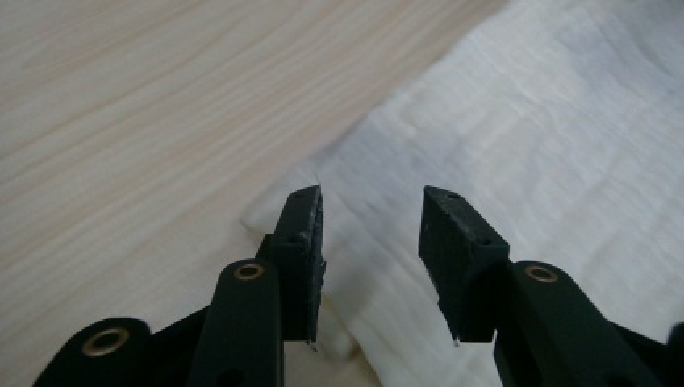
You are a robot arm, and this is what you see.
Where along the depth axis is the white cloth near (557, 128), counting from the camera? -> About 17.7 cm from the camera.
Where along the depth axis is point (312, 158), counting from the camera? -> About 16.7 cm from the camera.
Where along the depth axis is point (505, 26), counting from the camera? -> About 21.0 cm from the camera.
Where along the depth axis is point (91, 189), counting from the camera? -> About 15.7 cm from the camera.
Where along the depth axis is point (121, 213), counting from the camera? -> About 15.3 cm from the camera.
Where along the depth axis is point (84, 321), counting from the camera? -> About 13.4 cm from the camera.
